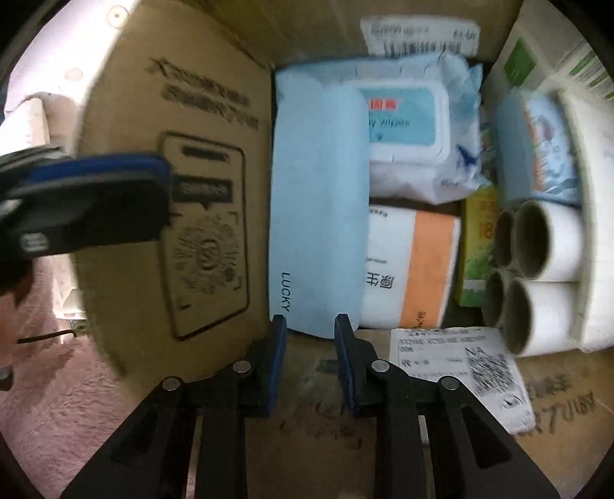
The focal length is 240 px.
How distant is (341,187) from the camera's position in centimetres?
13.0

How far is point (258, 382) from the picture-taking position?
74 mm

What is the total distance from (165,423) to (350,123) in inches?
6.48

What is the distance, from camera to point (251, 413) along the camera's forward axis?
0.212ft

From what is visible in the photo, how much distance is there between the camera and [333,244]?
135 mm

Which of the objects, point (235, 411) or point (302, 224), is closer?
point (235, 411)

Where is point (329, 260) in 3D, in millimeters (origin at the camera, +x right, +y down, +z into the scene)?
(13, 3, 137)

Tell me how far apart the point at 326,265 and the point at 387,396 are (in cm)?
8.7

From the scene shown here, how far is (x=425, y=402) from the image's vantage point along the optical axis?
61mm

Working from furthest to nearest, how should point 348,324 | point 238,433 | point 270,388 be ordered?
point 348,324
point 270,388
point 238,433

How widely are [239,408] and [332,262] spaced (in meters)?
0.096

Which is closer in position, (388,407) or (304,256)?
(388,407)

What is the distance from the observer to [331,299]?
14.1cm

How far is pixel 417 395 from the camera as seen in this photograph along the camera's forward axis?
64 millimetres

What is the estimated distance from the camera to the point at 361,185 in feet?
0.431

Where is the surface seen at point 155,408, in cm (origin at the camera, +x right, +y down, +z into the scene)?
(-5.0, 5.0, 5.3)

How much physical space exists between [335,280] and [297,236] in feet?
0.114
